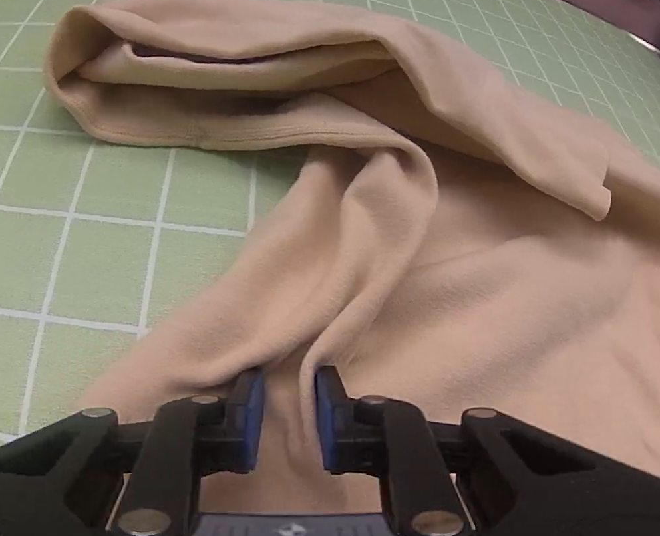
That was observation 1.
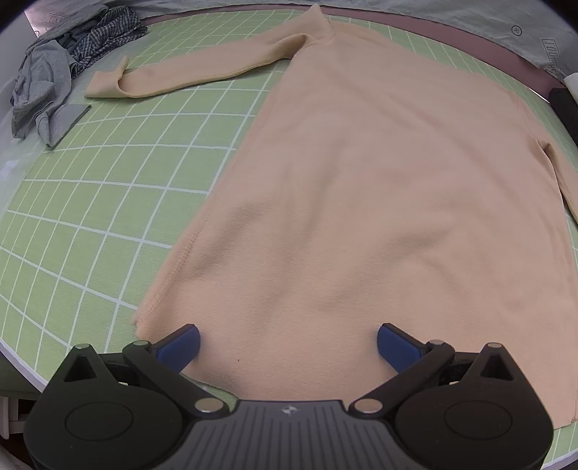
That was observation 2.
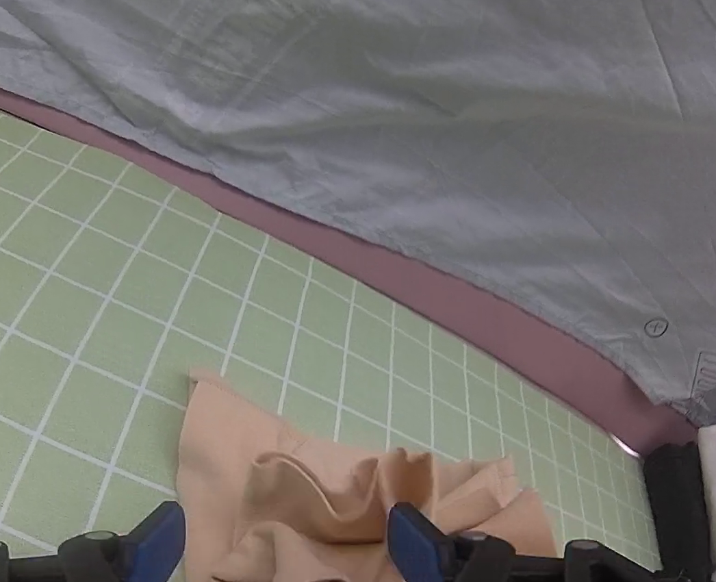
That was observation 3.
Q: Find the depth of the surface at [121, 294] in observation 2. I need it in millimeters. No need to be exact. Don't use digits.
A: One hundred fifty-nine millimetres.
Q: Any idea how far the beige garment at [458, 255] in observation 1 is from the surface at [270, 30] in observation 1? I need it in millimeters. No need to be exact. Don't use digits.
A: One hundred twenty-five millimetres.
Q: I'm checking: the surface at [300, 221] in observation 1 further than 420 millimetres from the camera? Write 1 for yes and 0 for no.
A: 0
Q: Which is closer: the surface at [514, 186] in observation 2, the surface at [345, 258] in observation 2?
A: The surface at [345, 258] in observation 2.
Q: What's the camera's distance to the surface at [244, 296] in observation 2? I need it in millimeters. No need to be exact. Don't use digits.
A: One hundred fifty-eight millimetres.
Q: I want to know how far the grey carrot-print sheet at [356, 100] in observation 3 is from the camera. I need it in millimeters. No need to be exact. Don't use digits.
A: Three hundred thirty-five millimetres.
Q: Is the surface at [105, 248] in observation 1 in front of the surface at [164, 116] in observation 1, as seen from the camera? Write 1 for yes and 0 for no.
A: 1
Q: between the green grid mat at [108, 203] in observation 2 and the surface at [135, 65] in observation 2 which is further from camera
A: The surface at [135, 65] in observation 2.
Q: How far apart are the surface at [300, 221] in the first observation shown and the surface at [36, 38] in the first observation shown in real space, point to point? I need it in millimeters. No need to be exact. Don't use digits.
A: Two hundred four millimetres.
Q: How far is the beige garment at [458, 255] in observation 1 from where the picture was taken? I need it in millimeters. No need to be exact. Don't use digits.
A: Two hundred five millimetres.
